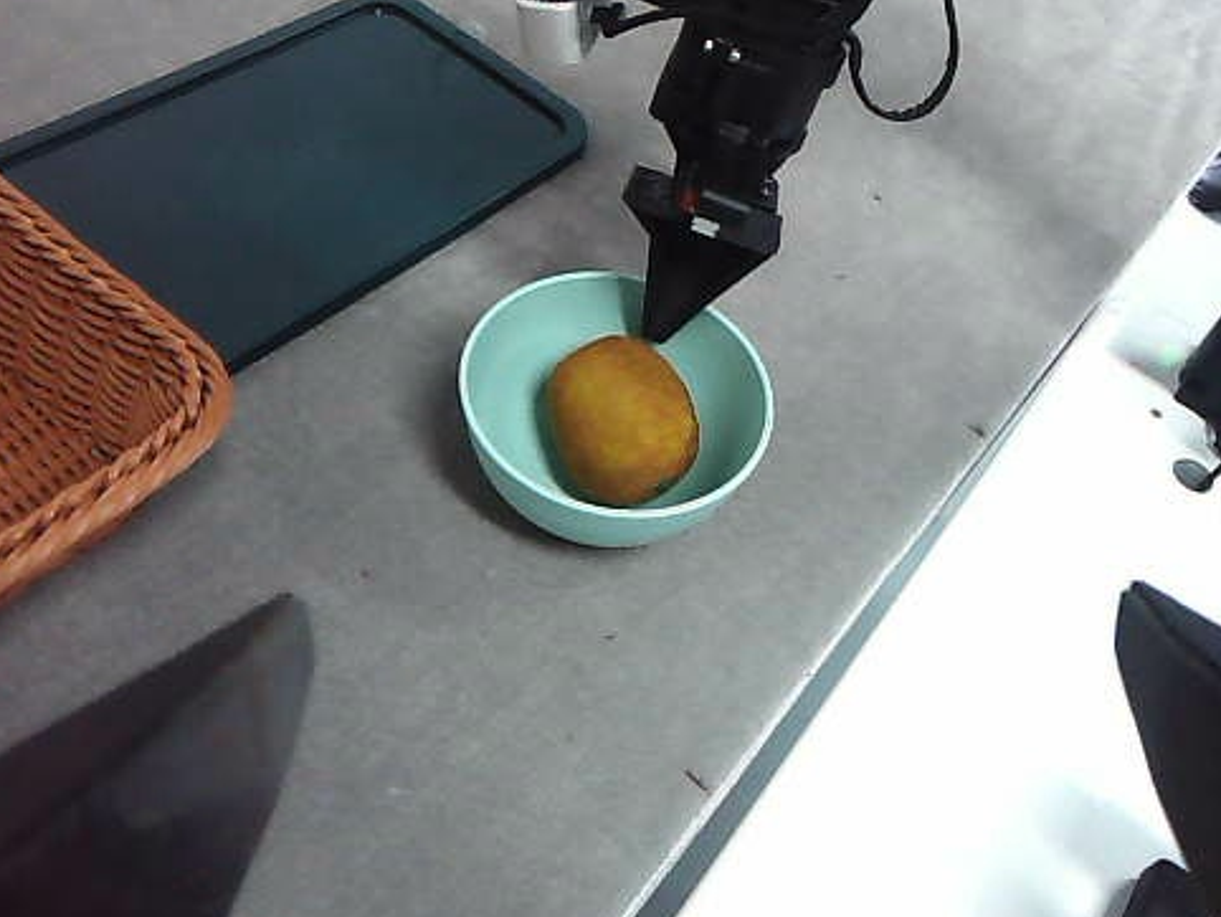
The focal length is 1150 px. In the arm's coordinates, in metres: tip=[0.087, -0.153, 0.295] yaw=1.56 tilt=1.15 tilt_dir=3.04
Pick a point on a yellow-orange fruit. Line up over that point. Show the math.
Yellow-orange fruit: pixel (626, 421)
Going straight down, the gripper lands: below the image
Gap right in the image ≈ 0.007 m
Gap up in the image ≈ 0.224 m
Image right, in the arm's axes = (cos(yaw), sin(yaw)) = (cos(1.56), sin(1.56)) = (0.011, 1.000)
Image up, in the arm's axes = (-sin(yaw), cos(yaw)) = (-1.000, 0.011)
Move = gap right × image right + gap up × image up = 0.007 × (0.011, 1.000) + 0.224 × (-1.000, 0.011) = (-0.224, 0.009) m
Goal = tip + move = (0.087, -0.153) + (-0.224, 0.009) = (-0.137, -0.144) m
Length of the move = √((-0.224)² + 0.009²) = 0.224 m
Lined up before moving (within 0.02 m)? 0.224 ≥ 0.02, so no
